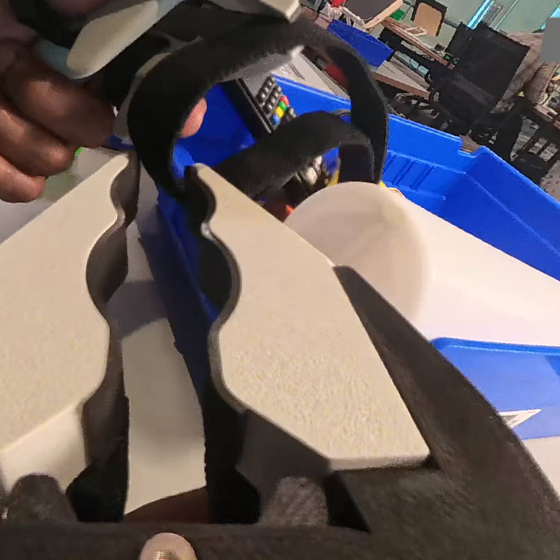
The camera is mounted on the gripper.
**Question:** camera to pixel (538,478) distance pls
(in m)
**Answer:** It's 0.076 meters away.

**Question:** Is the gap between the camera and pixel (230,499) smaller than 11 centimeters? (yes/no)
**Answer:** no

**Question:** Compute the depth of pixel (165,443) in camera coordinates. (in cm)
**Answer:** Approximately 21.4 centimeters.

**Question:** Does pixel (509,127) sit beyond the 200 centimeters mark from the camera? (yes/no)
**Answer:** yes

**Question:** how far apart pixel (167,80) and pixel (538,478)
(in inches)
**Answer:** roughly 4.4 inches

